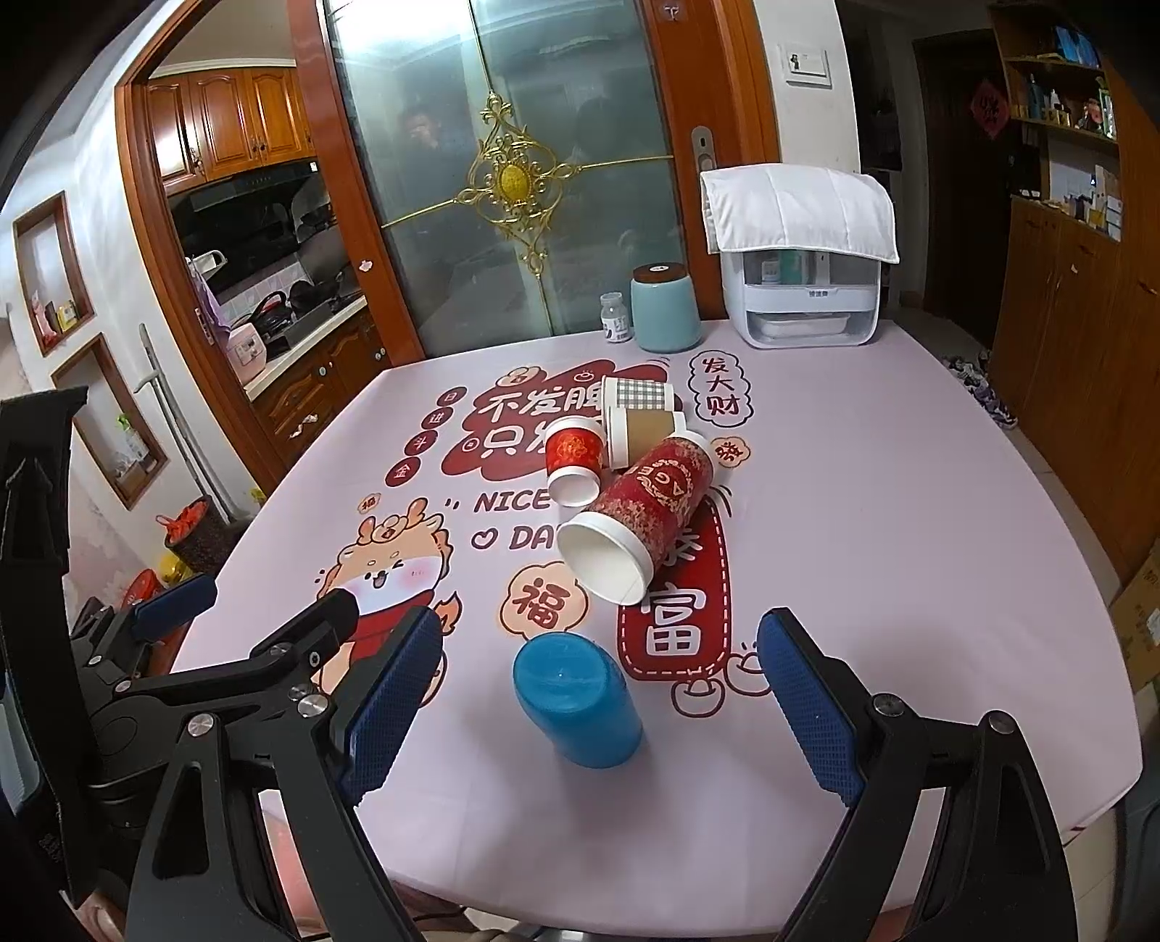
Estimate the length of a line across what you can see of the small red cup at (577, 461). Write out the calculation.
True span ≈ 5.7 cm
Edge pixels: (546, 461), (600, 461)
Span in the image = 600 − 546 = 54 px
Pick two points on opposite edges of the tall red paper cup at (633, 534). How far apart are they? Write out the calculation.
True span ≈ 16.8 cm
Edge pixels: (578, 581), (714, 468)
Span in the image = √((714 − 578)² + (581 − 468)²) = 177 px
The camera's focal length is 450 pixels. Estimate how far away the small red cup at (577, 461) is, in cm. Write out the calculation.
Distance from the camera = focal length × true span ÷ span in the image = 450 × 5.7 ÷ 54 = 47.5 cm
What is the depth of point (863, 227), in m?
0.490
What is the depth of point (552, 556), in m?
0.437
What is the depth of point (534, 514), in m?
0.488
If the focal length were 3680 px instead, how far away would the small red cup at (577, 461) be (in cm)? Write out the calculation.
Distance from the camera = focal length × true span ÷ span in the image = 3680 × 5.7 ÷ 54 = 388.4 cm
